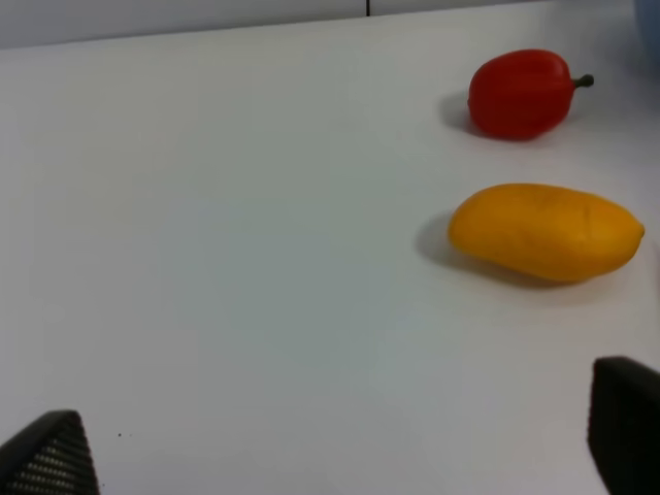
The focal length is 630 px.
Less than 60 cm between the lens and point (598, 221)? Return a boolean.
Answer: true
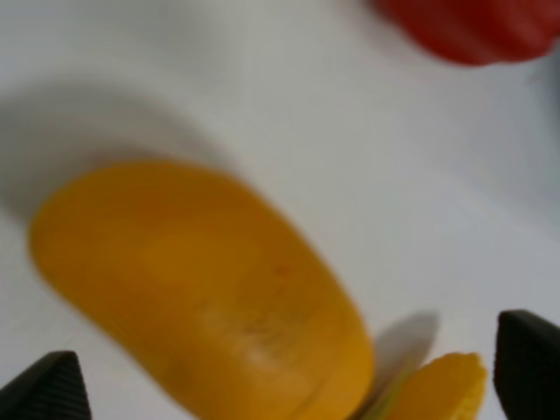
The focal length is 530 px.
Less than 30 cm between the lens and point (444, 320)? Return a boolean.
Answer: true
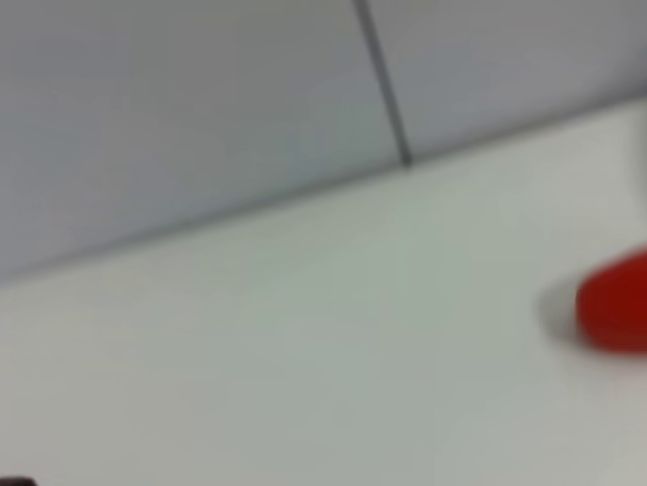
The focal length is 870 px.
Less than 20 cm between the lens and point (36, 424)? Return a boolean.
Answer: false
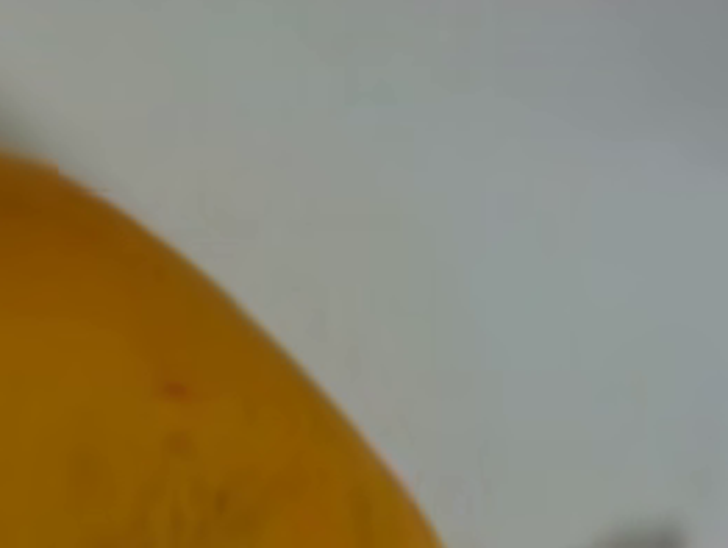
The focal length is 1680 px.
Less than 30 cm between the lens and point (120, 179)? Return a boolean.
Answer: true
